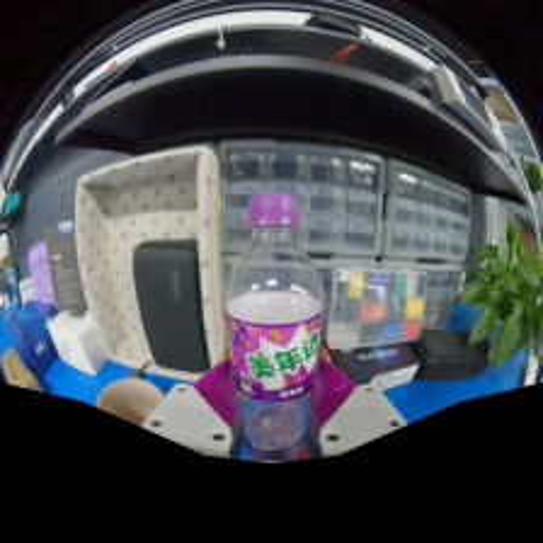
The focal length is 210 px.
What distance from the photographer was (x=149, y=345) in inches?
11.40

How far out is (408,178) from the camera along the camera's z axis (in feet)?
0.980

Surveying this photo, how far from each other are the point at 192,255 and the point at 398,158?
1.746 feet

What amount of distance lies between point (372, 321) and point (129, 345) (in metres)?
0.468

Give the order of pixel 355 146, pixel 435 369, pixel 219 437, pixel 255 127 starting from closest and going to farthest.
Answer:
pixel 219 437, pixel 435 369, pixel 255 127, pixel 355 146

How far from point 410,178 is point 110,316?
0.629 metres

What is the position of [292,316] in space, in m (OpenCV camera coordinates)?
(0.009, 0.020, 0.091)

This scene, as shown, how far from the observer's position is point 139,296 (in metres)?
0.258

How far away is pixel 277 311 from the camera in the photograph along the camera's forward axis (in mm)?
91

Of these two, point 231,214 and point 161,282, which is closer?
point 161,282

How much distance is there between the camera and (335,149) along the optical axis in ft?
0.950

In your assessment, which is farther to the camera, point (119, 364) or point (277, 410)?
point (119, 364)

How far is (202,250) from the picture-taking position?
239mm

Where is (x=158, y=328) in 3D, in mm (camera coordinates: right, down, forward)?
(-168, 86, 274)

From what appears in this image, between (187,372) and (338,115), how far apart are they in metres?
0.503

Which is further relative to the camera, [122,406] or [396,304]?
[396,304]

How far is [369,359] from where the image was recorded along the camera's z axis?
0.297 m

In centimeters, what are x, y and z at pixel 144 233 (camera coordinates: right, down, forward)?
(-21.5, -6.2, 30.7)

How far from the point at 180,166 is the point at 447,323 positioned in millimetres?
670

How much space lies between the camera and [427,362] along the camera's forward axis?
0.260 meters

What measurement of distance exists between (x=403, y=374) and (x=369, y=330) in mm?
104

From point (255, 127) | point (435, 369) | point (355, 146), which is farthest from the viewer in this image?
point (355, 146)

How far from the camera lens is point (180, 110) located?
241 millimetres
